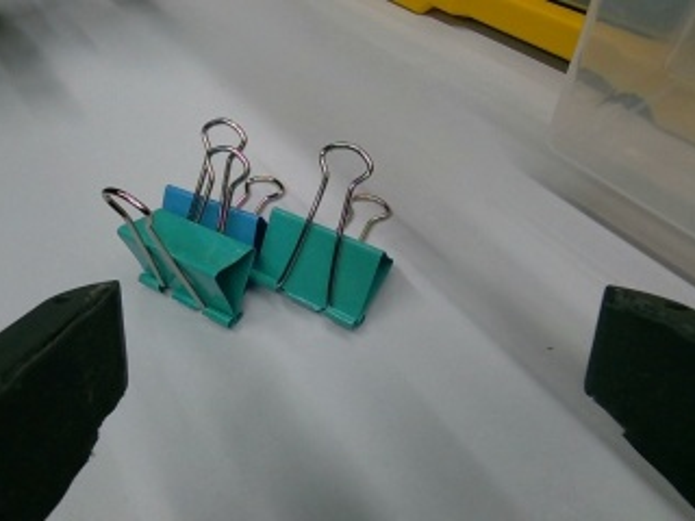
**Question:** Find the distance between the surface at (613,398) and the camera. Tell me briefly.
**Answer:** 9.0 centimeters or so.

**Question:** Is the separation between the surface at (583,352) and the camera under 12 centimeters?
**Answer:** no

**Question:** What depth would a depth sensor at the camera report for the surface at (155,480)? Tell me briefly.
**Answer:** Somewhere near 12.7 centimeters.

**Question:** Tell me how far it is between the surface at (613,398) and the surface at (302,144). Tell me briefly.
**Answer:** Around 16.0 centimeters.

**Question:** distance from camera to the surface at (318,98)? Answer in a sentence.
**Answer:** I'd say 23.2 centimeters.

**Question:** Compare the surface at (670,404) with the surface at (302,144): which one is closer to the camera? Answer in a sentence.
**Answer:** I'd say the surface at (670,404).

